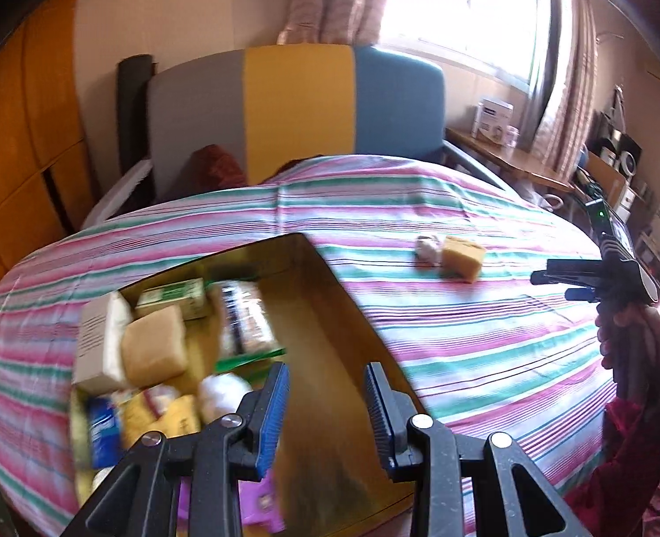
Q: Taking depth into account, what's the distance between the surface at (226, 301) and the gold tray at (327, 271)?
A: 100 millimeters
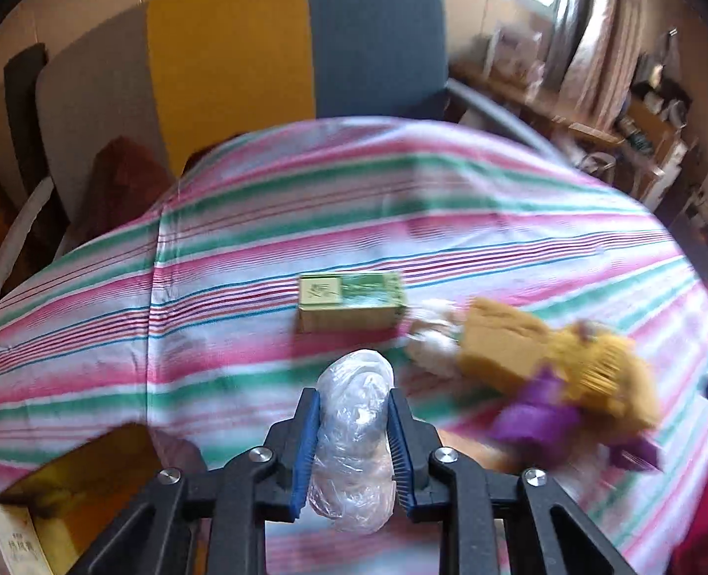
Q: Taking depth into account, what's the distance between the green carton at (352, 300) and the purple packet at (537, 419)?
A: 136 millimeters
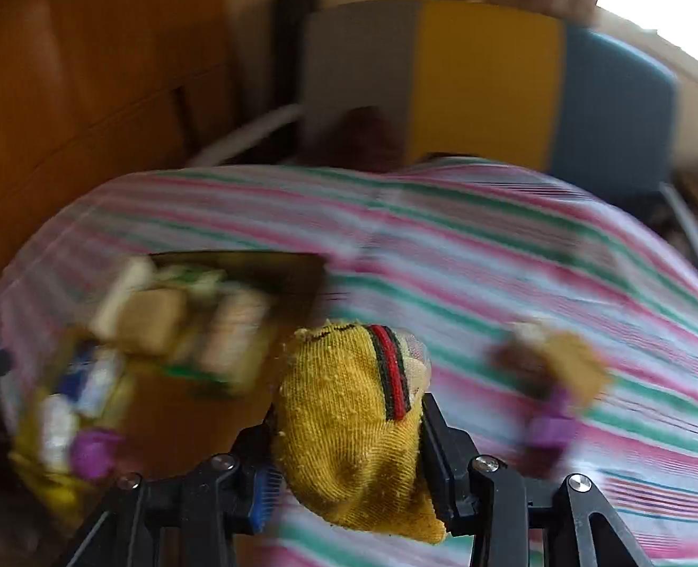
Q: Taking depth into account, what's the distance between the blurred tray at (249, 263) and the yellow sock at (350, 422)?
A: 247 millimeters
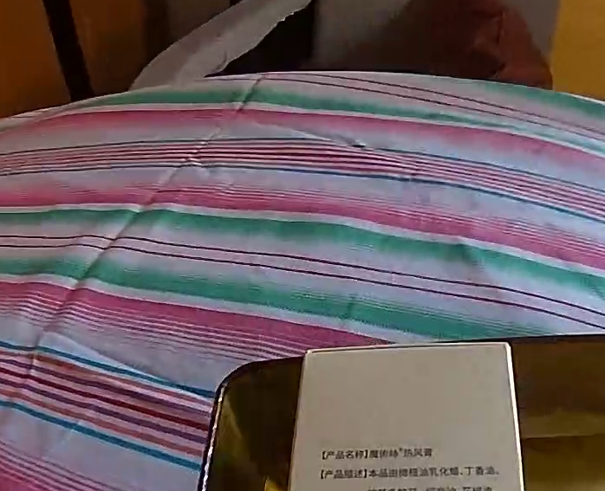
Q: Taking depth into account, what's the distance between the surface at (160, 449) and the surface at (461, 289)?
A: 138 millimeters
